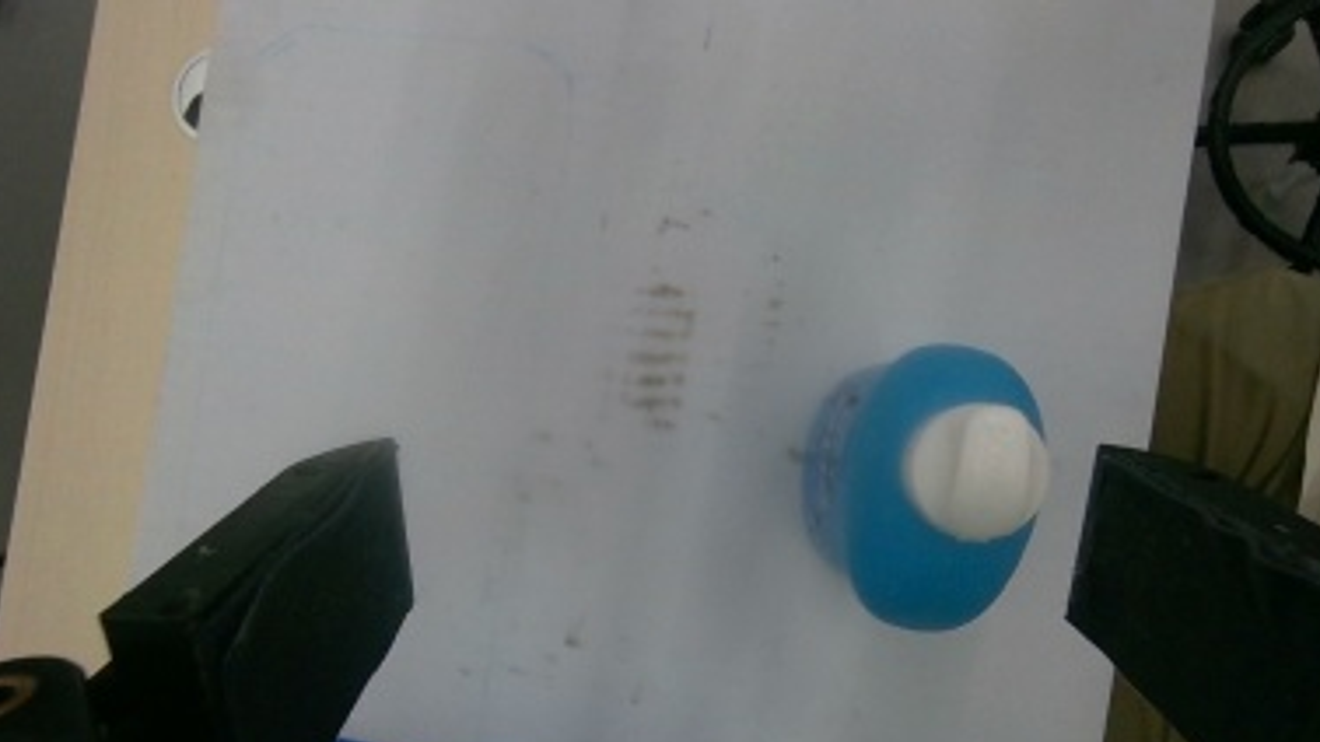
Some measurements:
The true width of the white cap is 1.3 inches.
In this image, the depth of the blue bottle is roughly 7.3 inches.
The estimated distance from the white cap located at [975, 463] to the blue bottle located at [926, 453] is 0.5 inches.
